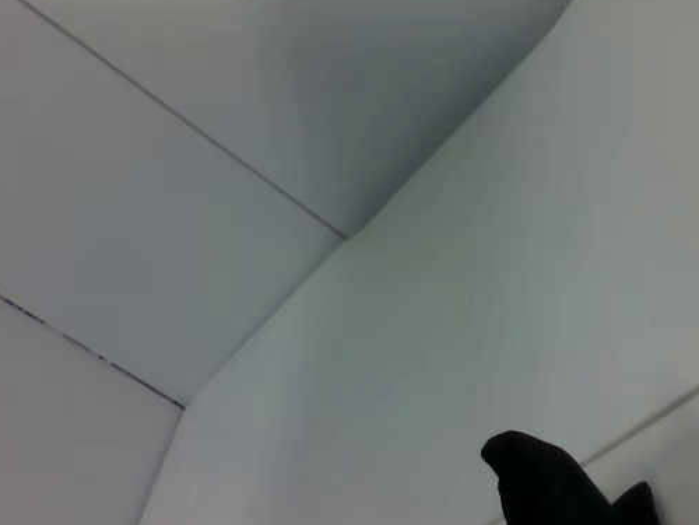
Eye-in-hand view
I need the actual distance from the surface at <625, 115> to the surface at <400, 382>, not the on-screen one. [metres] about 0.267 metres
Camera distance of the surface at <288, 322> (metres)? about 1.074 metres
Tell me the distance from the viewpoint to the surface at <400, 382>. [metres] about 0.679 metres
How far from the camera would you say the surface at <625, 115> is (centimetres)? about 63.2 centimetres
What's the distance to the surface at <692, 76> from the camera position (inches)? about 23.0 inches
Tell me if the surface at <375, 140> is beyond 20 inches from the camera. yep
